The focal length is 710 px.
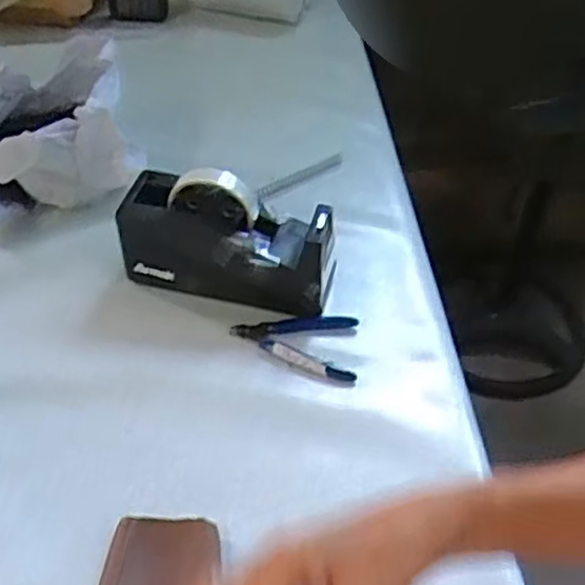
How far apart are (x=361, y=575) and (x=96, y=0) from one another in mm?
1041

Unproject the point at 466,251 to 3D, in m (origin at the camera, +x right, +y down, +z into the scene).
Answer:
(0.478, -0.111, 2.033)

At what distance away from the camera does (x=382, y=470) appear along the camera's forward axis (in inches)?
23.86

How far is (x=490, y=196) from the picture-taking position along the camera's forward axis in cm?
190.4

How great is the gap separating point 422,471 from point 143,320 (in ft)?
0.954

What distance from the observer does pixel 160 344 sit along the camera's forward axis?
2.187 feet

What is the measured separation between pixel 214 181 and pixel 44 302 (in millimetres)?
200

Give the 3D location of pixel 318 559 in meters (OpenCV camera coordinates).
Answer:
(0.011, 0.124, 0.329)

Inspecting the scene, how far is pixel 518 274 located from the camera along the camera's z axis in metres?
2.072

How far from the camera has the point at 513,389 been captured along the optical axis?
5.729 feet

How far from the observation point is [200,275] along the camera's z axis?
695 mm

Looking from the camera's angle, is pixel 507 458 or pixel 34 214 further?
pixel 507 458

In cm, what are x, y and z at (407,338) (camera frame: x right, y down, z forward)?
(10.6, 4.3, 67.8)

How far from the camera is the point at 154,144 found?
0.927m

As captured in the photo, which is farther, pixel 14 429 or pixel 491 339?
pixel 491 339

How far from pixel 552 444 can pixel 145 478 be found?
134.6cm

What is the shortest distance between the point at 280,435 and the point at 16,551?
0.233m

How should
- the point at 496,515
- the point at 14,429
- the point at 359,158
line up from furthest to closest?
1. the point at 359,158
2. the point at 14,429
3. the point at 496,515

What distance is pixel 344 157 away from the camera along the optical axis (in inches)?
36.17

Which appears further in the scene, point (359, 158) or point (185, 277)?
point (359, 158)

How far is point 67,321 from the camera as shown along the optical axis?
2.179 feet

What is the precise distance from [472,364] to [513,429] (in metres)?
0.177

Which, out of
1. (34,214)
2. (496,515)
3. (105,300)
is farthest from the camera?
(34,214)
